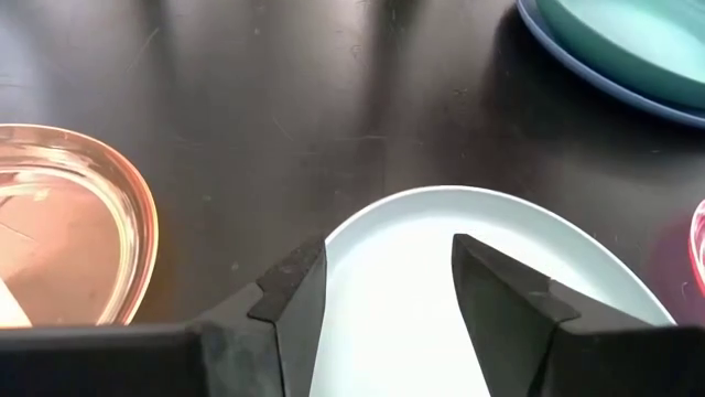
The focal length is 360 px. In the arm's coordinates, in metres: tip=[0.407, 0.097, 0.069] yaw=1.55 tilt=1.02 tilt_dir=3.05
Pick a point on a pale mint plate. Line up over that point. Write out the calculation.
Pale mint plate: at (442, 275)
Spot straight below the gripper: (359, 329)
Gap right in the image ≈ 0.042 m
Gap up in the image ≈ 0.029 m
Image right, in the arm's axes = (cos(yaw), sin(yaw)) = (cos(1.55), sin(1.55)) = (0.021, 1.000)
Image up, in the arm's axes = (-sin(yaw), cos(yaw)) = (-1.000, 0.021)
Move = gap right * image right + gap up * image up = 0.042 * (0.021, 1.000) + 0.029 * (-1.000, 0.021) = (-0.028, 0.043) m
Target = tip + move = (0.407, 0.097) + (-0.028, 0.043) = (0.379, 0.140) m
Length of the move = sqrt((-0.028)^2 + 0.043^2) = 0.051 m
Lined up before the move (within 0.02 m)? 0.051 >= 0.02, so no
